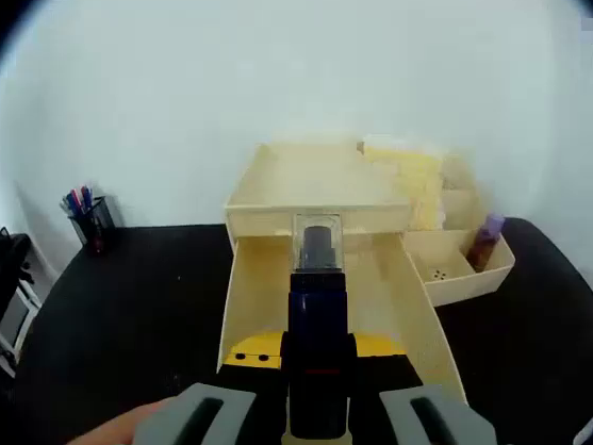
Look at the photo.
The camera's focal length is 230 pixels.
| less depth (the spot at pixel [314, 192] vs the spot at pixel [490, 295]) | spot at pixel [314, 192] |
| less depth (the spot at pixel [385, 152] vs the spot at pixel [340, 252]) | spot at pixel [340, 252] |
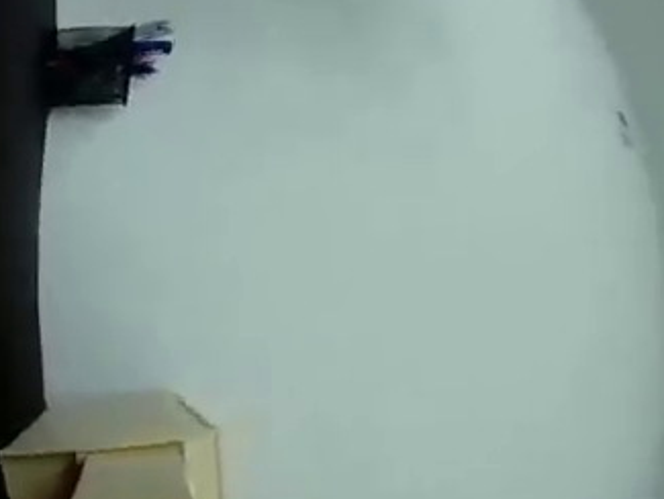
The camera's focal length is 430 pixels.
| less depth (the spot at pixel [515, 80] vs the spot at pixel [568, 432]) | spot at pixel [568, 432] |
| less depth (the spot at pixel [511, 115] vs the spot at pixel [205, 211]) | spot at pixel [205, 211] |
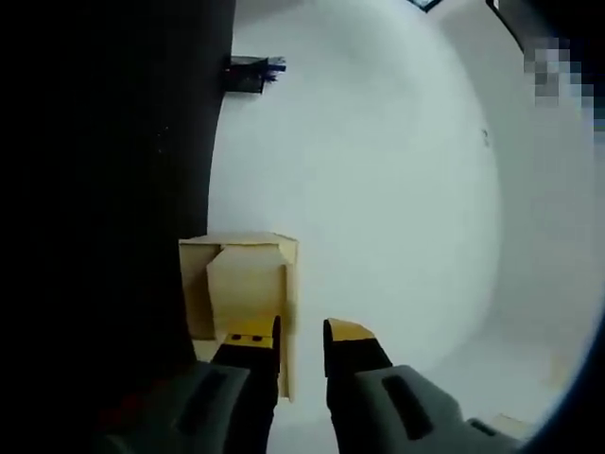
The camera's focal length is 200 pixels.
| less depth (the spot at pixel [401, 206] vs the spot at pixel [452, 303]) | spot at pixel [401, 206] |
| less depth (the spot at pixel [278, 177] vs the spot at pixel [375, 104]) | spot at pixel [278, 177] |
